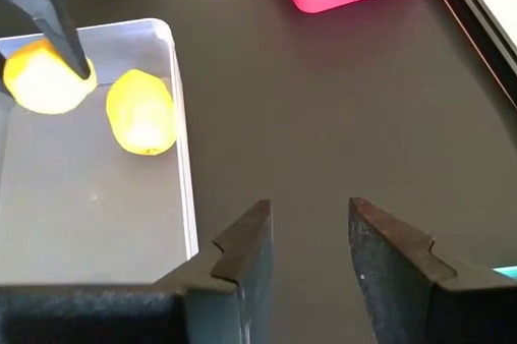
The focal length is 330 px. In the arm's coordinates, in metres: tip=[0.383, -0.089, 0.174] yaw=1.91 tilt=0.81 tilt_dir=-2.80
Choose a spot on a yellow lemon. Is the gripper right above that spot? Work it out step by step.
Yellow lemon: pixel (48, 90)
Going straight down, the gripper lands at: (287, 278)
Offset right in the image ~ -0.171 m
Offset up in the image ~ 0.114 m
Image right, in the arm's axes = (cos(yaw), sin(yaw)) = (cos(1.91), sin(1.91)) = (-0.333, 0.943)
Image up, in the arm's axes = (-sin(yaw), cos(yaw)) = (-0.943, -0.333)
Move = offset right * image right + offset up * image up = -0.171 * (-0.333, 0.943) + 0.114 * (-0.943, -0.333) = (-0.051, -0.199) m
Goal = tip + move = (0.383, -0.089) + (-0.051, -0.199) = (0.332, -0.288) m
Length of the move = sqrt((-0.051)**2 + (-0.199)**2) = 0.205 m
Lined up (within 0.02 m)? 0.205 >= 0.02, so no
